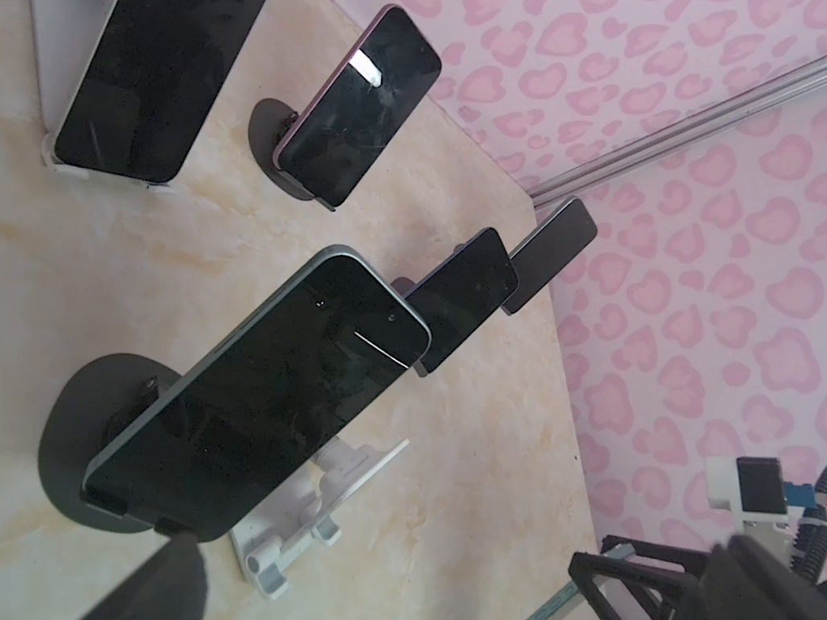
Query: To tow the round stand at pixel [107, 382] toward the nearer side edge of the picture, do you pull it left?
Result: Yes
Query: If a hook dragged the white stand at pixel [263, 541] horizontally until it lined up with the picture's centre, would it move right or left?
Result: Right
Query: Does dragging the round stand at pixel [107, 382] rightward take it away from the middle of the image?
Result: No
